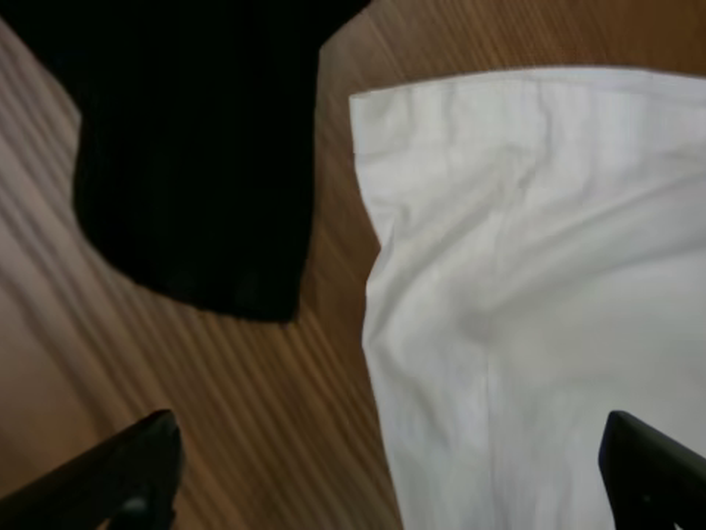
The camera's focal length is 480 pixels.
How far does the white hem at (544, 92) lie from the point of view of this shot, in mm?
Roughly 211 mm.

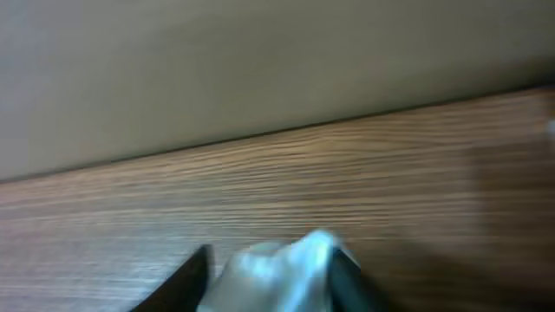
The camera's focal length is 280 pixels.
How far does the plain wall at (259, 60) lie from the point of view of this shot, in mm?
Roughly 111 mm.

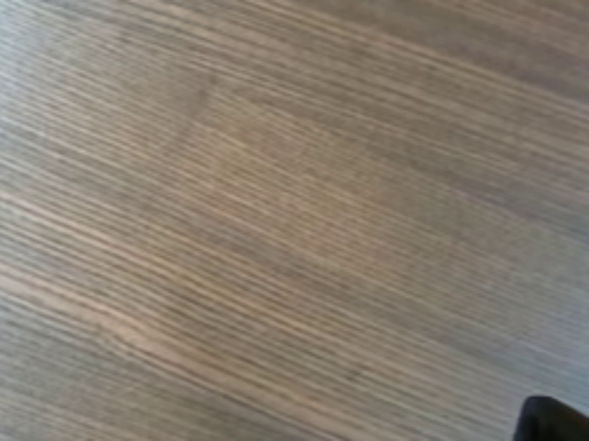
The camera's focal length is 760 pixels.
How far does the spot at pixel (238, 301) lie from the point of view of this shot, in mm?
Roughly 267 mm.

